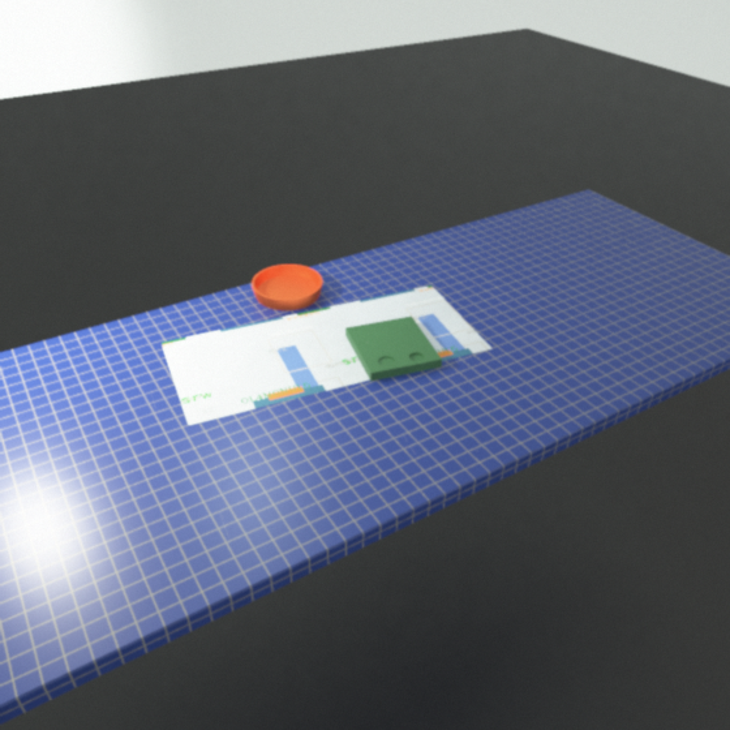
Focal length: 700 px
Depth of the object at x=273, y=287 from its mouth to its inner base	19 millimetres
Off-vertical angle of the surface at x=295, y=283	90°
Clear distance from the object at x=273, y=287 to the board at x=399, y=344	109 millimetres
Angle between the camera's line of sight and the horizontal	37°
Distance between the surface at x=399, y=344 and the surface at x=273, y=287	299 millimetres
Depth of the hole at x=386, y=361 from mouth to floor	3 millimetres
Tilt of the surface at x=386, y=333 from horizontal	0°
